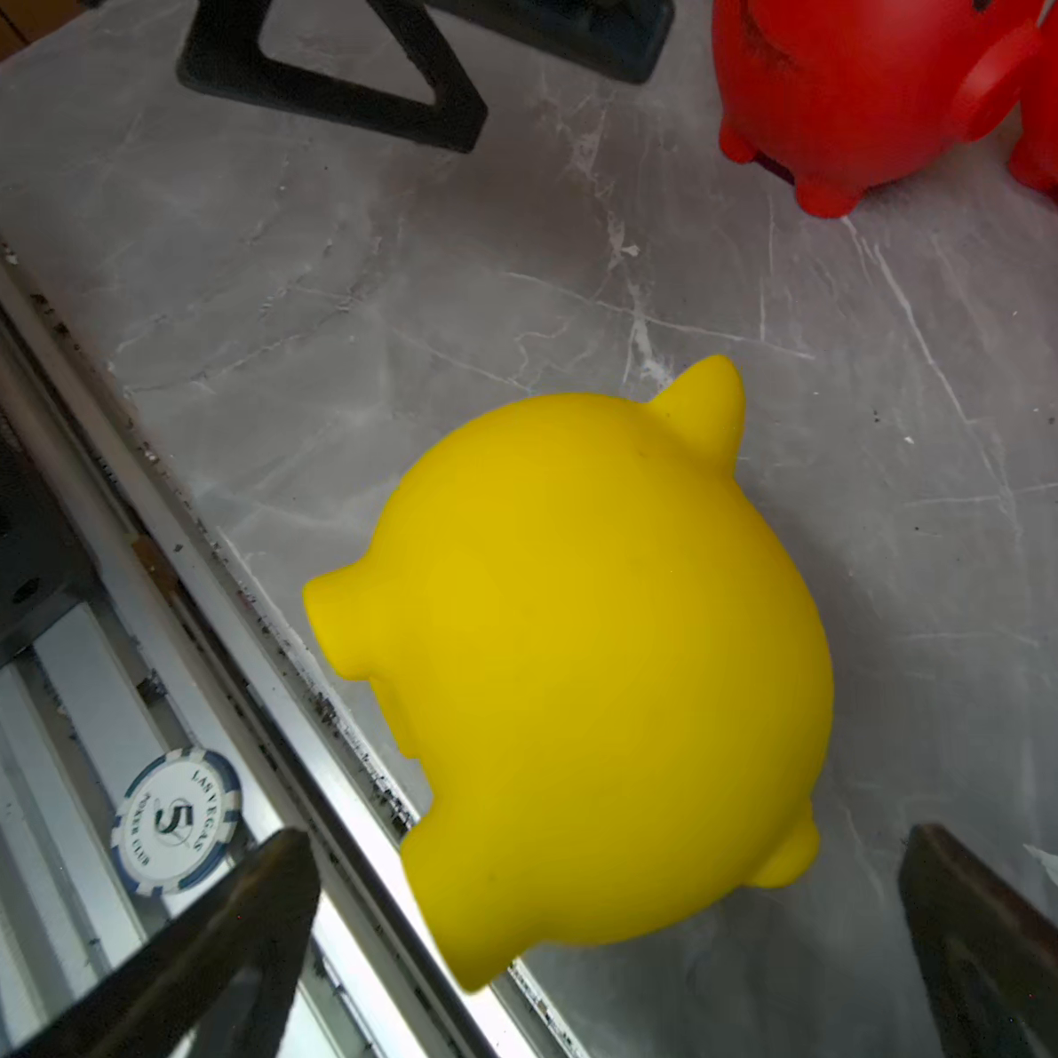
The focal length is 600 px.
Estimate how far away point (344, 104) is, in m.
0.170
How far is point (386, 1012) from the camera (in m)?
0.169
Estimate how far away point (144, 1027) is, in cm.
6.3
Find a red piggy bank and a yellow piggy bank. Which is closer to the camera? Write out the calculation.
Red piggy bank: pixel (855, 83), depth ≈ 20.0 cm
Yellow piggy bank: pixel (576, 624), depth ≈ 10.3 cm
Comparison: 10.3 < 20.0
Closer to the camera: yellow piggy bank
